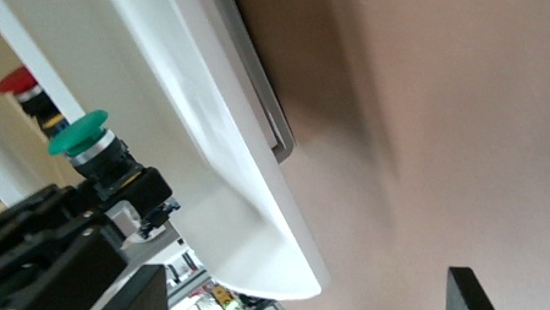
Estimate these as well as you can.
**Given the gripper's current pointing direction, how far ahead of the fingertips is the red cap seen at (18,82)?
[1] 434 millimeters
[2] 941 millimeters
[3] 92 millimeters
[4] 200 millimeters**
[4] 200 millimeters

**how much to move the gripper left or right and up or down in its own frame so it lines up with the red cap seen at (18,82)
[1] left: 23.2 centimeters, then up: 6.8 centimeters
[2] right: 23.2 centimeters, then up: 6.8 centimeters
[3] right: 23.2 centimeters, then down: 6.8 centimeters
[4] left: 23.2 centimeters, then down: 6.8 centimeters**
[1] left: 23.2 centimeters, then up: 6.8 centimeters

